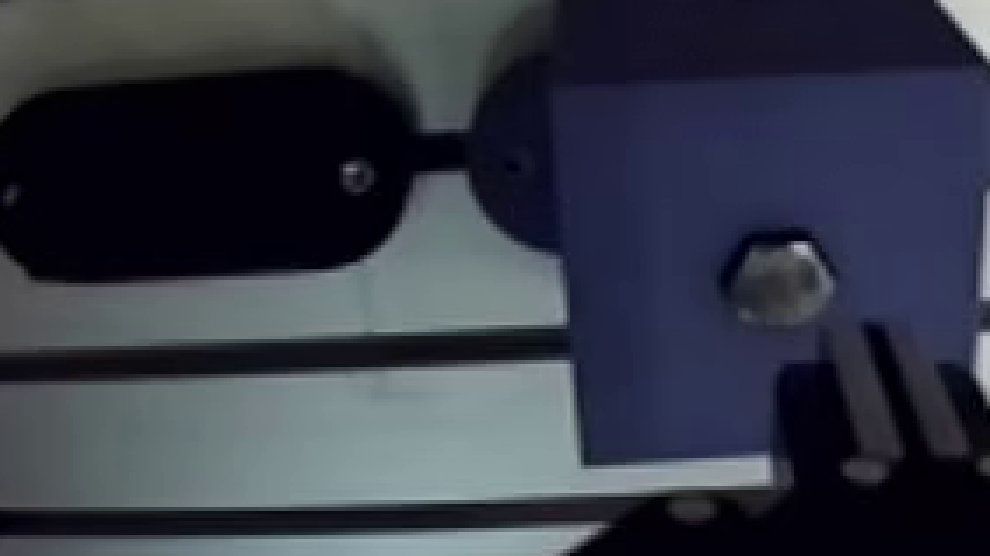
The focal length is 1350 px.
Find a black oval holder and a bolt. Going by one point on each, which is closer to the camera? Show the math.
Black oval holder: pixel (190, 176), depth ≈ 28.5 cm
Bolt: pixel (778, 274), depth ≈ 23.1 cm
Comparison: 23.1 < 28.5
Answer: bolt
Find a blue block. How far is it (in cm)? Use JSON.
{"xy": [750, 176], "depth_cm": 22.5}
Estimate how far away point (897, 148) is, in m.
0.223
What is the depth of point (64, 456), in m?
0.331
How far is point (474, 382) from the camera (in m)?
0.324
